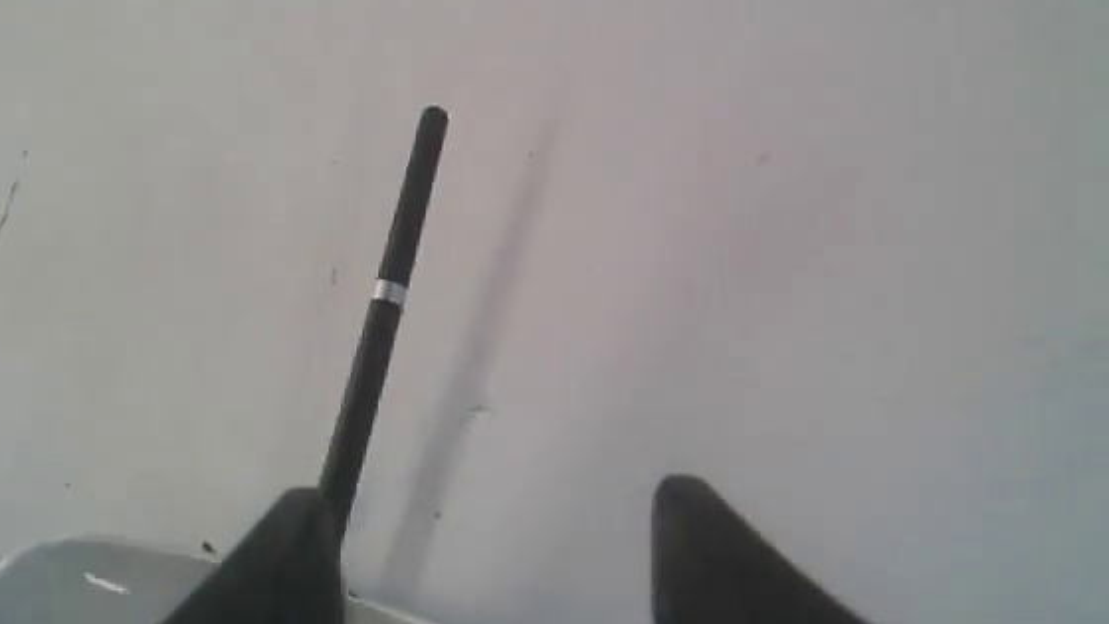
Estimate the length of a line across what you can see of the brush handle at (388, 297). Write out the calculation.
True size ≈ 13.2 cm
Edge pixels: (332, 507), (439, 109)
Size in pixels = √((439 - 332)² + (507 - 109)²) = 412 px
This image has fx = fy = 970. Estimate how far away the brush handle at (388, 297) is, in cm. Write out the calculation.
Depth = focal length × true size / size in pixels = 970 × 13.2 / 412 = 31.1 cm
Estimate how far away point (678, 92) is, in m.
0.30
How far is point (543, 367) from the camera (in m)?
0.29
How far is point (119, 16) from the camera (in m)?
0.39
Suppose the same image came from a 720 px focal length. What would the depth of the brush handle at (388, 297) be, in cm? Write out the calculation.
Depth = focal length × true size / size in pixels = 720 × 13.2 / 412 = 23.1 cm
